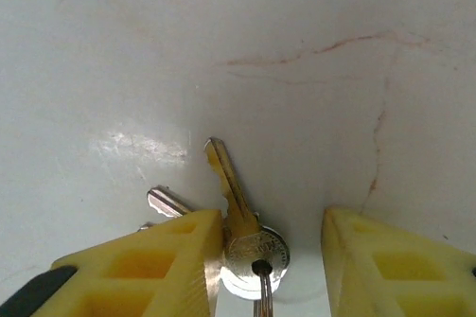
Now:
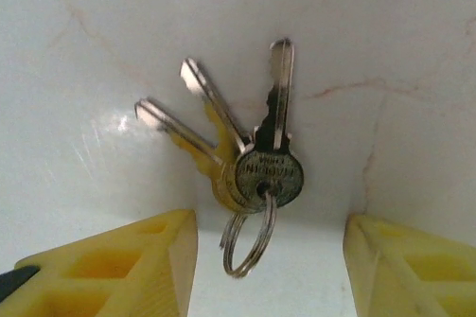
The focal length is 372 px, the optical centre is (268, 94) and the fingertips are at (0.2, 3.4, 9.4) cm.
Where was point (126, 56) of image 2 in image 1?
[135, 11]
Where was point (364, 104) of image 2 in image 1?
[375, 59]
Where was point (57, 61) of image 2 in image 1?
[67, 17]
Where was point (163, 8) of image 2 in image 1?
out of view
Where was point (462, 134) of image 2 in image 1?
[475, 91]
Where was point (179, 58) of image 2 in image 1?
[188, 12]
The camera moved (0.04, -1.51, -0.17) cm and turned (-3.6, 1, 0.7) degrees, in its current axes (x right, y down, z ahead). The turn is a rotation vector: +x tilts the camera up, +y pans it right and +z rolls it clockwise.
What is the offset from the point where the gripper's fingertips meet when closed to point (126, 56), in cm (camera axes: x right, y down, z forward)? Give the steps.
In image 1: (135, 11)
Lens distortion: small
With the camera's turn undone = (135, 11) rotated by (3.6, -1, -0.7) degrees = (124, -13)
Disparity in y = -13 − 56 = -69 px
Pixels from centre = -13 − 94 = -107 px
Depth = (focal length × move down − pixels from centre × move ahead) / disparity = (372 × (-1.51) − (-107) × (-0.17)) / (-69) = (-561.72 − 18.19) / (-69) = -579.91 / (-69) = 8.4 cm
Right of the camera = (x − centre x) × depth / focal length = (126 − 268) × 8.4 / 372 = -3.2 cm
Down from the camera = (y − centre y) × depth / focal length = (56 − 94) × 8.4 / 372 = -0.9 cm
Offset = (right, down, depth) − fingertips = (-3.2, -0.9, 8.4) − (0.2, 3.4, 9.4) = (-3.4, -4.3, -1.0) cm
Between the fingers? no
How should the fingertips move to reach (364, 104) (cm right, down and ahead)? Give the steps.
In image 1: (375, 59)
Lens distortion: small
With the camera's turn undone = (375, 59) rotated by (3.6, -1, -0.7) degrees = (368, 34)
Disparity in y = 34 − 104 = -70 px
Pixels from centre = 34 − 94 = -60 px
Depth = (focal length × move down − pixels from centre × move ahead) / disparity = (372 × (-1.51) − (-60) × (-0.17)) / (-70) = (-561.72 − 10.2) / (-70) = -571.92 / (-70) = 8.2 cm
Right of the camera = (x − centre x) × depth / focal length = (364 − 268) × 8.2 / 372 = 2.1 cm
Down from the camera = (y − centre y) × depth / focal length = (104 − 94) × 8.2 / 372 = 0.2 cm
Offset = (right, down, depth) − fingertips = (2.1, 0.2, 8.2) − (0.2, 3.4, 9.4) = (1.9, -3.2, -1.2) cm
Between the fingers? no
